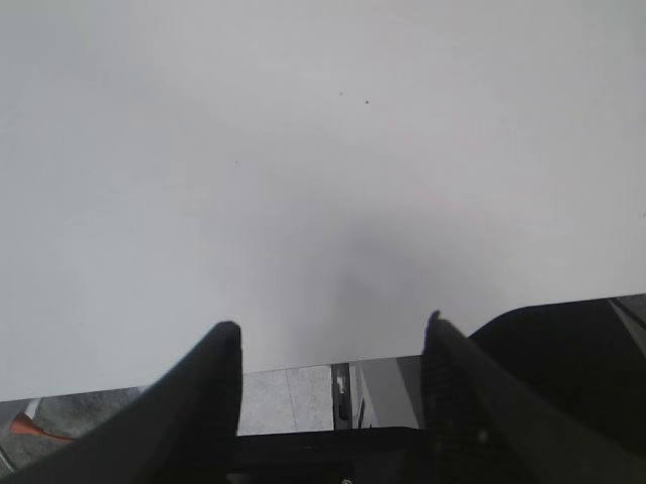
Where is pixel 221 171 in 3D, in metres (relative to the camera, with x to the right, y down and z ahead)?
(-0.059, -0.031, 0.286)

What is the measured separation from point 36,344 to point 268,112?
0.201 meters

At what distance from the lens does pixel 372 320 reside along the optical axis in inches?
12.08

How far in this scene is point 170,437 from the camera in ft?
0.236

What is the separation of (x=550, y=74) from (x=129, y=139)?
23.8 cm

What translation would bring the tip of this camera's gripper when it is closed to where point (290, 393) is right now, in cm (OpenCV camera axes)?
(-6.7, 29.9, 85.6)

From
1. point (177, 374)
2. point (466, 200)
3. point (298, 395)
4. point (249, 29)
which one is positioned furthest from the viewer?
point (298, 395)

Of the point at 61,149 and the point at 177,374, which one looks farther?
the point at 61,149

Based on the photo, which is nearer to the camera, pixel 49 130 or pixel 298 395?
pixel 49 130

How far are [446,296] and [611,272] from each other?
0.100 meters

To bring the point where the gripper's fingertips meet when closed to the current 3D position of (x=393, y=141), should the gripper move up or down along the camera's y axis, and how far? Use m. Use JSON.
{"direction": "up", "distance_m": 0.080}

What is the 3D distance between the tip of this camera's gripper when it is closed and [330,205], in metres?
0.176

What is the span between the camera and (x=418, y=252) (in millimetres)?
298

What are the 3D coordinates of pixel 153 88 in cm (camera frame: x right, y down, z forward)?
(-9.4, -7.6, 27.6)

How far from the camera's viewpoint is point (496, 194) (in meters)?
0.292

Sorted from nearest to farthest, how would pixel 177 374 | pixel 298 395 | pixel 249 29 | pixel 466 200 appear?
1. pixel 177 374
2. pixel 249 29
3. pixel 466 200
4. pixel 298 395

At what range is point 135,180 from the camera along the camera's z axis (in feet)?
0.941

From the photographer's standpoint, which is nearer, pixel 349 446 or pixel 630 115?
pixel 630 115

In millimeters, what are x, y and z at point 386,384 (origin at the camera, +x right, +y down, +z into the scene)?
(85, 216, 675)

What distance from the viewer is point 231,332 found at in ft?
0.362

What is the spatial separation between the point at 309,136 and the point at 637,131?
7.35 inches

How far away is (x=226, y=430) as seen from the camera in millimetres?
104

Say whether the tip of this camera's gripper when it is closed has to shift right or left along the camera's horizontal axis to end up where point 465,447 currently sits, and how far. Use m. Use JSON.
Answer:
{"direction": "right", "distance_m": 0.024}

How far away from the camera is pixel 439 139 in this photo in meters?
0.284

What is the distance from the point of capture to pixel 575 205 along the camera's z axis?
294mm

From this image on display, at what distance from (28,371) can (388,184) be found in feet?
0.820
